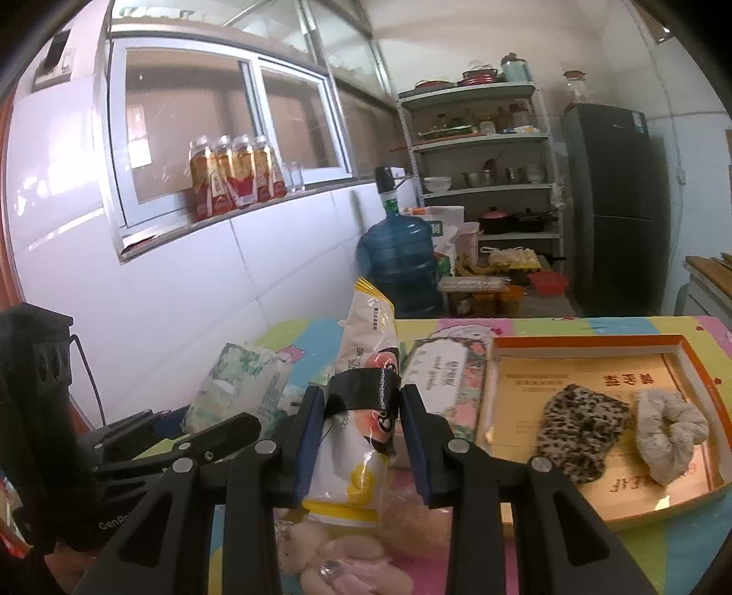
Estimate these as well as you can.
[INFO] nearer the camera, pixel (390, 280) or pixel (368, 408): pixel (368, 408)
[INFO] closer to viewer pixel (347, 228) vs pixel (244, 339): pixel (244, 339)
[INFO] closer: pixel (432, 166) or pixel (268, 250): pixel (268, 250)
